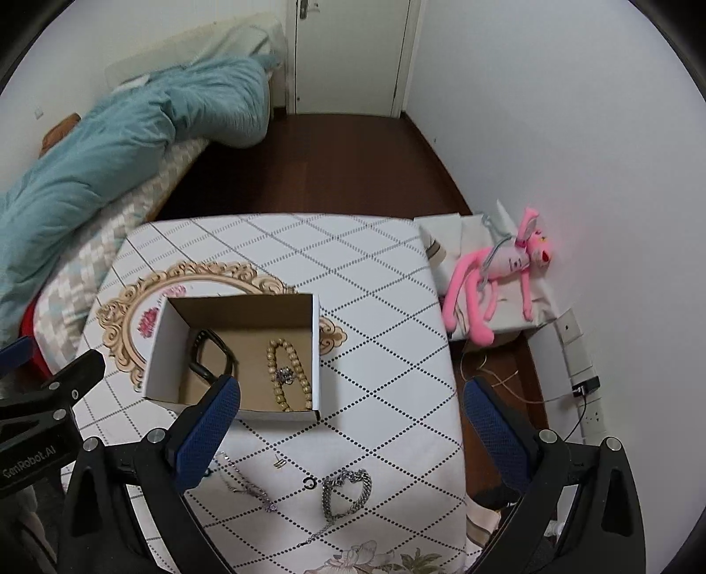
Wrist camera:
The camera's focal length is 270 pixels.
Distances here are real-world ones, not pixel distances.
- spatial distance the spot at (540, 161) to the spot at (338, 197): 87.4 cm.
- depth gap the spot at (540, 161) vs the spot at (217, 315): 30.3 cm.
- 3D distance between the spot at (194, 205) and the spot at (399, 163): 115.0 cm.
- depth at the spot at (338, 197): 119.7 cm.
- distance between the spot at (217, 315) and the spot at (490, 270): 69.9 cm.
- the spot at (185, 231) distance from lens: 40.9 cm.
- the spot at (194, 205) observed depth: 111.6 cm.
